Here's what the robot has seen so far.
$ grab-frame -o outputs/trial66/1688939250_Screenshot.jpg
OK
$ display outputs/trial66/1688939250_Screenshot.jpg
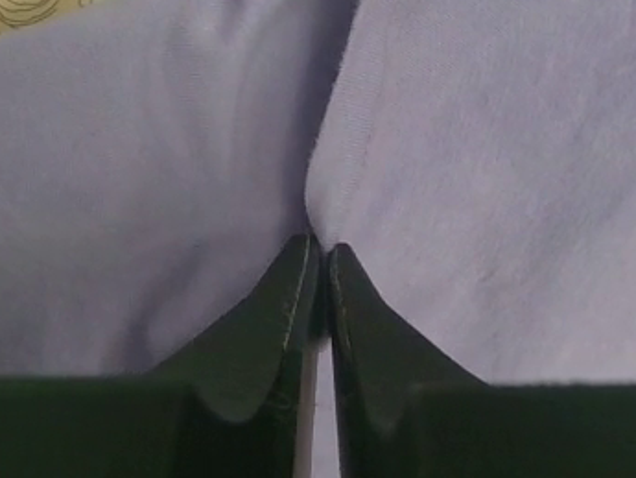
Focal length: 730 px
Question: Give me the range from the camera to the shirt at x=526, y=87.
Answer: 16.5 cm

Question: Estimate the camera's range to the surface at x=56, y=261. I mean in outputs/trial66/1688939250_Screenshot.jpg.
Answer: 14.8 cm

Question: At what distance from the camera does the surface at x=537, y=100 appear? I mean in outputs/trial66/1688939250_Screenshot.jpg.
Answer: 16.7 cm

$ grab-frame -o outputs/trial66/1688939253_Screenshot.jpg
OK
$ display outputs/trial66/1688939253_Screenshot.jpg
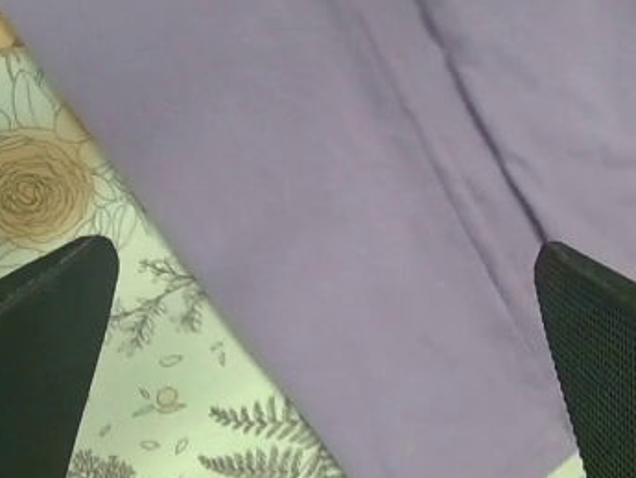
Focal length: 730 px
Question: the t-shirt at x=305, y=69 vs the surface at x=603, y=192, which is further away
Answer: The surface at x=603, y=192

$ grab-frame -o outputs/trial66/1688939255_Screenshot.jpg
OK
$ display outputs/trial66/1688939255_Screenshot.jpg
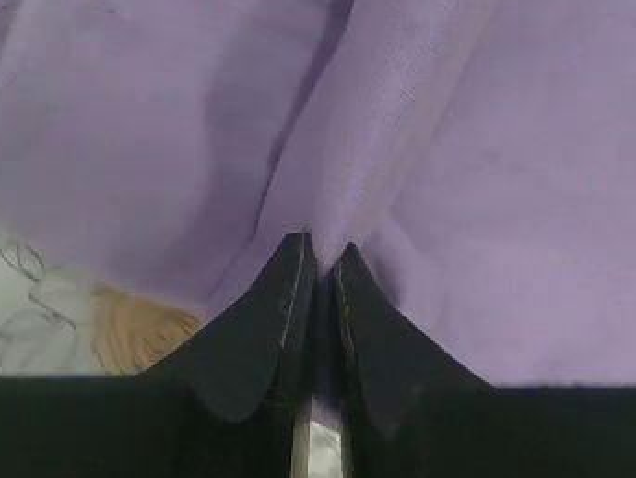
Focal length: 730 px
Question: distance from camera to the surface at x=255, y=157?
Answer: 17.6 cm

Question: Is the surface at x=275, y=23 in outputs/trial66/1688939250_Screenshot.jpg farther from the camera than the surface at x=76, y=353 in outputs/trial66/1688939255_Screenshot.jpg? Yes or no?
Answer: No

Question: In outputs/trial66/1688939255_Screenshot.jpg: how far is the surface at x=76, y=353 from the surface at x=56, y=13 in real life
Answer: 7.8 cm

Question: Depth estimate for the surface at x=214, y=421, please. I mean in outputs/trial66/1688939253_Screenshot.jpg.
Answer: 29.0 cm

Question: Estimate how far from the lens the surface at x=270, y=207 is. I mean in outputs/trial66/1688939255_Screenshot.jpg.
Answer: 17.4 cm

